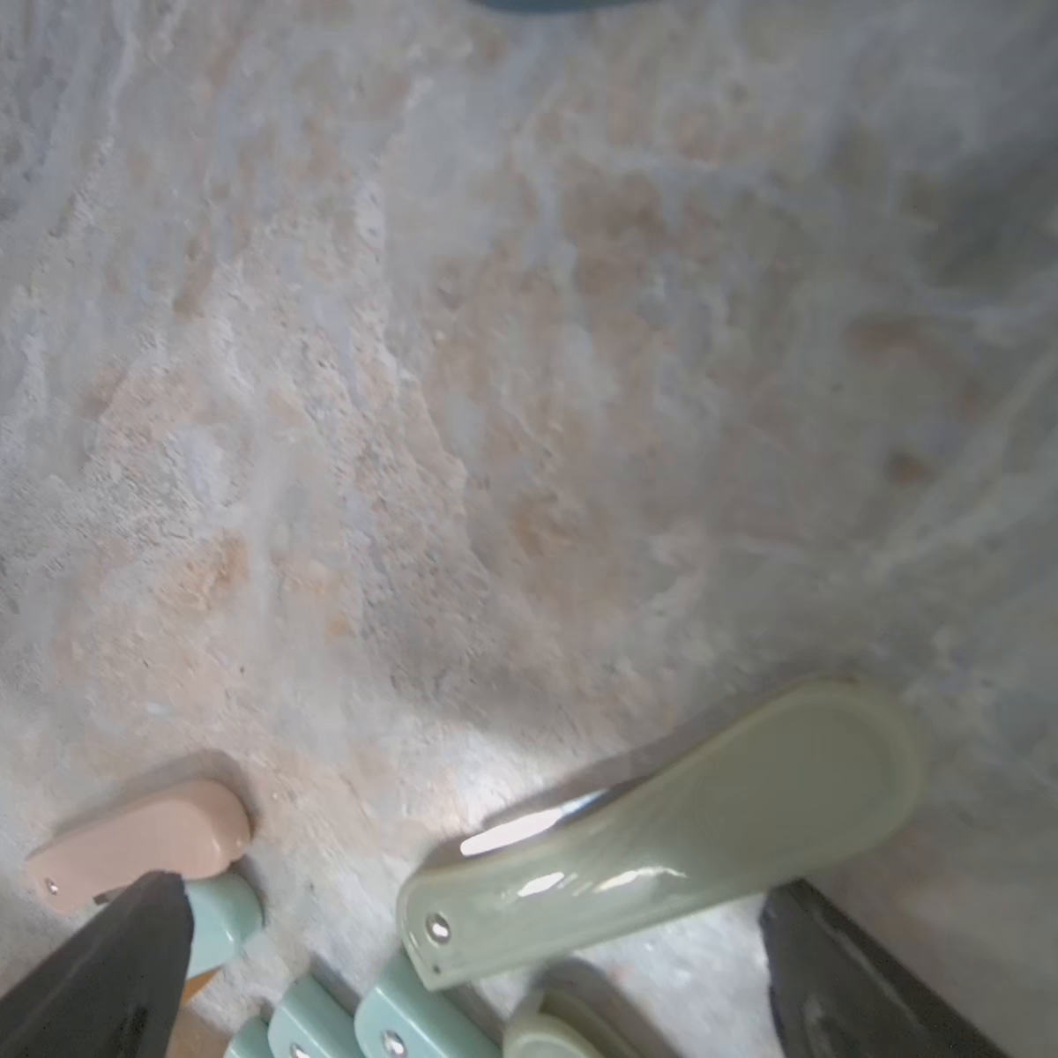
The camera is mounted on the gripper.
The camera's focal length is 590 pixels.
Input: What distance is the olive-green knife near [796, 787] from the camera at (cm)? Roughly is fine. Tell me briefly.
Output: 9 centimetres or so.
Input: Please estimate the real-world length of the olive-green knife near [796, 787], taking its longest visible dimension. (in cm) Roughly is fine. Tell me briefly.
Output: About 10 centimetres.
